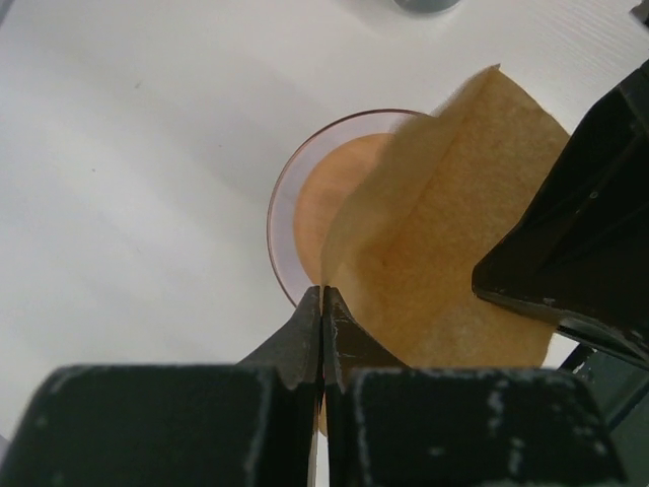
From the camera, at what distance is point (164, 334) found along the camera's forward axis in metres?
0.44

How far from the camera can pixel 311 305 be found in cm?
12.0

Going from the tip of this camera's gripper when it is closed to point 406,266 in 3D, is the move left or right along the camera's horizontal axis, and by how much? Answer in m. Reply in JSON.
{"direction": "right", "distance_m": 0.034}

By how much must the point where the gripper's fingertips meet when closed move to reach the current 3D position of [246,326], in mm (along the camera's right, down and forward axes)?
(-87, 68, 276)

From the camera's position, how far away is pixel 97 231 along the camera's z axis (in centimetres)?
44.4

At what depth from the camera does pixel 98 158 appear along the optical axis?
438 mm

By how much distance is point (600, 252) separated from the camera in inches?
3.45

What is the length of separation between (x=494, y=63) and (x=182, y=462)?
0.43 metres

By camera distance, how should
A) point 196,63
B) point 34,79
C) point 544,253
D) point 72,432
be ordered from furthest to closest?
1. point 34,79
2. point 196,63
3. point 544,253
4. point 72,432

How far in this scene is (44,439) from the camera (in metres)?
0.03

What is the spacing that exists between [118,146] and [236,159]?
139 millimetres

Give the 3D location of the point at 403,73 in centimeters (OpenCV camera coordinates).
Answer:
(7.2, -16.9, 38.6)

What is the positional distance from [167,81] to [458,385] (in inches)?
18.46

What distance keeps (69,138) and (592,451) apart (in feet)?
1.76

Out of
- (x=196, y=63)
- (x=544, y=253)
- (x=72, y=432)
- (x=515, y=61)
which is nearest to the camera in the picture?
(x=72, y=432)

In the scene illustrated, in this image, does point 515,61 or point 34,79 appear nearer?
point 515,61

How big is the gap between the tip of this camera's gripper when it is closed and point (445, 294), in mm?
48

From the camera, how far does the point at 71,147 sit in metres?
0.44

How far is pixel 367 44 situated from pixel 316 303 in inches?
13.64

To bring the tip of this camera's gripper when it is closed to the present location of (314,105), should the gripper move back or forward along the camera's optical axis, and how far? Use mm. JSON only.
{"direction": "forward", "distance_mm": 251}

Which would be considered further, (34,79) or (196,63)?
(34,79)

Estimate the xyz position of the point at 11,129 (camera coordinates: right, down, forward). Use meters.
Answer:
(-0.370, -0.136, 0.453)

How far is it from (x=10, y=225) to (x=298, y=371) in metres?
0.54

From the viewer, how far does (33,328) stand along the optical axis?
465mm

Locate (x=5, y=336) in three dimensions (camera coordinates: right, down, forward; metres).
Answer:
(-0.393, 0.109, 0.472)

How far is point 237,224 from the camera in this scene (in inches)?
16.52

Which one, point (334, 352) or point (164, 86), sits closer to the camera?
point (334, 352)
